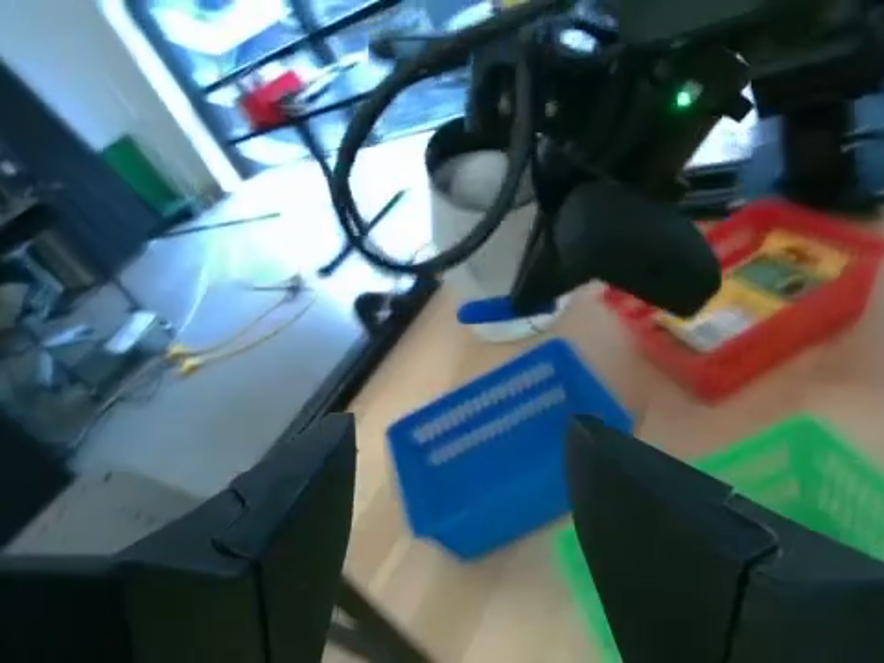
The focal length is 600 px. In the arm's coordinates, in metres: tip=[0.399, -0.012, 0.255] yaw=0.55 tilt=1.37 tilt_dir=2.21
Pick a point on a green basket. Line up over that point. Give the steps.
Green basket: pixel (792, 468)
Spot straight below the gripper: below the picture
Offset right in the picture ~ 0.118 m
Offset up in the picture ~ 0.148 m
Picture right, in the arm's axes = (cos(yaw), sin(yaw)) = (cos(0.55), sin(0.55)) = (0.853, 0.523)
Picture up, in the arm's axes = (-sin(yaw), cos(yaw)) = (-0.523, 0.853)
Move = offset right * picture right + offset up * picture up = 0.118 * (0.853, 0.523) + 0.148 * (-0.523, 0.853) = (0.023, 0.188) m
Goal = tip + move = (0.399, -0.012) + (0.023, 0.188) = (0.422, 0.176) m
Length of the move = sqrt(0.023**2 + 0.188**2) = 0.189 m
Already lined up (within 0.02 m)? 0.189 >= 0.02, so no
